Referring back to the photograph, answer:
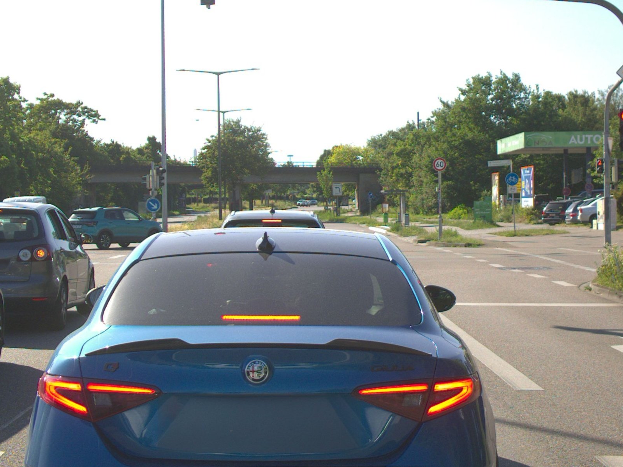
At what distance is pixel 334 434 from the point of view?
15.3ft

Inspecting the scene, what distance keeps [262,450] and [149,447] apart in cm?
40

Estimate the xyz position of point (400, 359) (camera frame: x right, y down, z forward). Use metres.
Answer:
(0.32, 0.45, 4.82)

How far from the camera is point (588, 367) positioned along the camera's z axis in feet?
42.8

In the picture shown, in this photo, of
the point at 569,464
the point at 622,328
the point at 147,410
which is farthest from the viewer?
the point at 622,328

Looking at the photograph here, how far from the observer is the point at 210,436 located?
459 cm

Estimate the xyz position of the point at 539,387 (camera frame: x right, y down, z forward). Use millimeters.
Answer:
(1974, 1322, 11558)

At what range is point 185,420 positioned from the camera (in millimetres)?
4398

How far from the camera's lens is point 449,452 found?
464 centimetres

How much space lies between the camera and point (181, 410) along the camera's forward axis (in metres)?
4.61

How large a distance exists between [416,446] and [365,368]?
0.33 metres

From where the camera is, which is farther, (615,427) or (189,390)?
(615,427)

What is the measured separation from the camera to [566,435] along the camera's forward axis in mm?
9048

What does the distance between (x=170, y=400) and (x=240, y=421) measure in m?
0.25

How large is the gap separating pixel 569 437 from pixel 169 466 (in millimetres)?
4994

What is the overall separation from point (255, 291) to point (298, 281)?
1.19 ft

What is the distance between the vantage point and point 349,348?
15.5 ft

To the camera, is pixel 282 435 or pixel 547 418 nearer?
pixel 282 435

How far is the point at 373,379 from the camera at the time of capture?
4.59m

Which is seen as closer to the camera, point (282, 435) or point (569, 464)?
point (282, 435)

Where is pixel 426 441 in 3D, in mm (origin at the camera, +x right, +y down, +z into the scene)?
(400, 720, 4644)

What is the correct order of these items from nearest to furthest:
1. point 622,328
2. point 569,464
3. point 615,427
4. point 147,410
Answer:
point 147,410
point 569,464
point 615,427
point 622,328

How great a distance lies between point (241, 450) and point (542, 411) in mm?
6042
